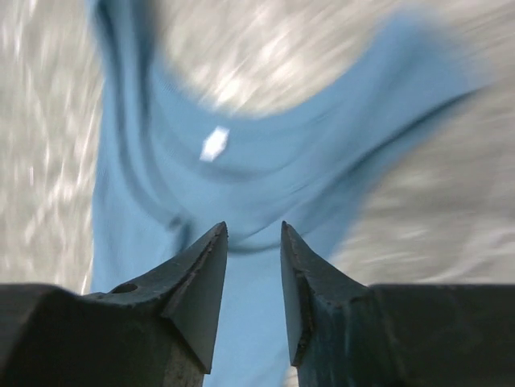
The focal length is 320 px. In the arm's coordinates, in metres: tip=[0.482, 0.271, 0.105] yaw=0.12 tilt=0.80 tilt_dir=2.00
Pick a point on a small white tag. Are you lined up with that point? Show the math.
Small white tag: pixel (215, 144)
Where the gripper would land, going straight down: (291, 204)
Offset right in the picture: about -0.057 m
Offset up in the picture: about 0.042 m
Picture right, in the arm's axes = (cos(yaw), sin(yaw)) = (cos(0.12), sin(0.12)) = (0.993, 0.120)
Picture up, in the arm's axes = (-sin(yaw), cos(yaw)) = (-0.120, 0.993)
Move = offset right * picture right + offset up * picture up = -0.057 * (0.993, 0.120) + 0.042 * (-0.120, 0.993) = (-0.062, 0.035) m
Target = tip + move = (0.482, 0.271) + (-0.062, 0.035) = (0.420, 0.306) m
Length of the move = sqrt((-0.062)^2 + 0.035^2) = 0.071 m
Lined up (within 0.02 m)? 0.071 >= 0.02, so no
